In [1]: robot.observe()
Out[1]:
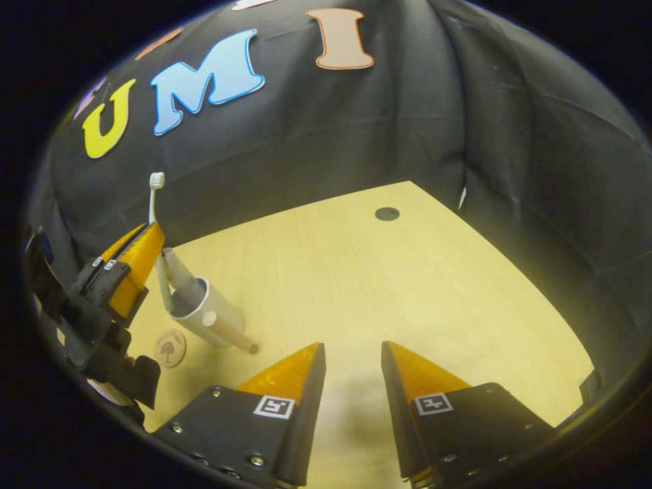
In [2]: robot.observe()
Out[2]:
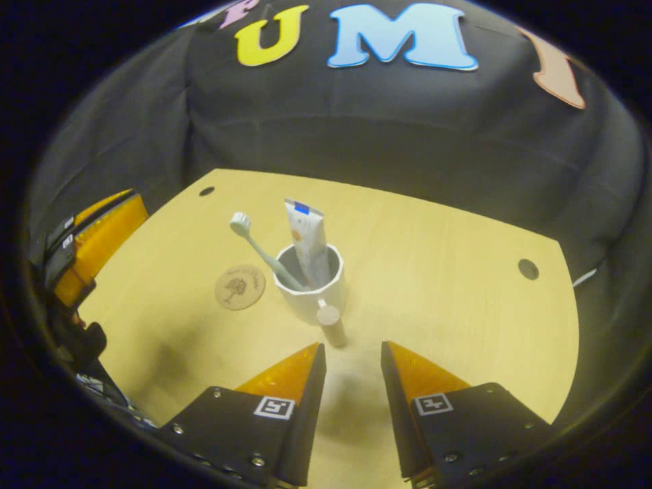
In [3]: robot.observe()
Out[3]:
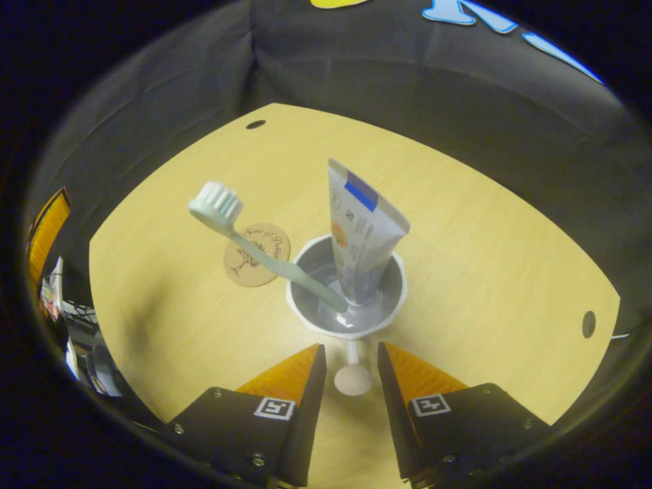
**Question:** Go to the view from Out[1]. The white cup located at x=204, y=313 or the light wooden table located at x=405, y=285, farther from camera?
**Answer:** light wooden table

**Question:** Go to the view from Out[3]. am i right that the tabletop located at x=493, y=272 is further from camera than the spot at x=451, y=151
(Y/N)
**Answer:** N

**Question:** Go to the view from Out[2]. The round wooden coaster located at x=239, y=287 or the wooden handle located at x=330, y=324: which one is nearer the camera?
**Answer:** wooden handle

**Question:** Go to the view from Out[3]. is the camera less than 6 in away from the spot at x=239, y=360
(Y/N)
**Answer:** N

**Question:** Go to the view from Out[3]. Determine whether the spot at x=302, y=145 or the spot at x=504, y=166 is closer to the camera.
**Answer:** spot at x=504, y=166

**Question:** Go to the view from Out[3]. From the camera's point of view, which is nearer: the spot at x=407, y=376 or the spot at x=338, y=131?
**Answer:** spot at x=407, y=376

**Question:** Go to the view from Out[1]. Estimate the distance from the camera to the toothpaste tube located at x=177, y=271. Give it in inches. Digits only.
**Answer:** 9.3

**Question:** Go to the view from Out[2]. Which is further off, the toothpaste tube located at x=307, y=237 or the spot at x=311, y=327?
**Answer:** spot at x=311, y=327

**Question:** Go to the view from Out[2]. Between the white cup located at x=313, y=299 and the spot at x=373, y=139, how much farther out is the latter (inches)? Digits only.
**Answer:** 8.7

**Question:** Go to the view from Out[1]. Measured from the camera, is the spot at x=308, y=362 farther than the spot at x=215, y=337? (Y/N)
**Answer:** N

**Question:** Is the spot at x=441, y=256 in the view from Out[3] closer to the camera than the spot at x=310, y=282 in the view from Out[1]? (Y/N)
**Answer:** Y

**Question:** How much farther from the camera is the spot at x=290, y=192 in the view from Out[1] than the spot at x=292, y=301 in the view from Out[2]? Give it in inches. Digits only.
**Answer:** 12.9

